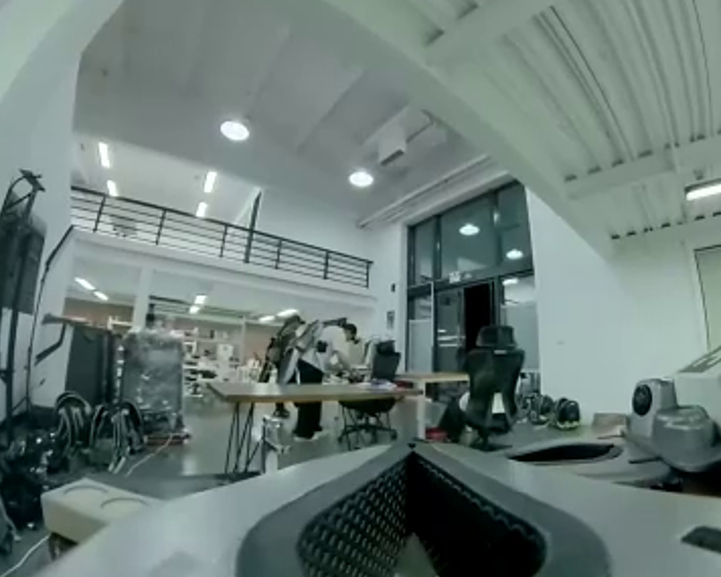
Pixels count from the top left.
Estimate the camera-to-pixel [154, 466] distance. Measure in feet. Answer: 6.4 ft
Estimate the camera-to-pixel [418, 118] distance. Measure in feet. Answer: 16.7 ft
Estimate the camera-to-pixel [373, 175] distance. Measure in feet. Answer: 23.2 ft
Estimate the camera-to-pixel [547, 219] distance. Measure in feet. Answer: 14.3 ft
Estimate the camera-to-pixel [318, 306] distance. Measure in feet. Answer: 24.4 ft
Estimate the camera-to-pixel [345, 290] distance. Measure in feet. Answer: 25.0 ft
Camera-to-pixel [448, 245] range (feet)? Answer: 21.9 ft
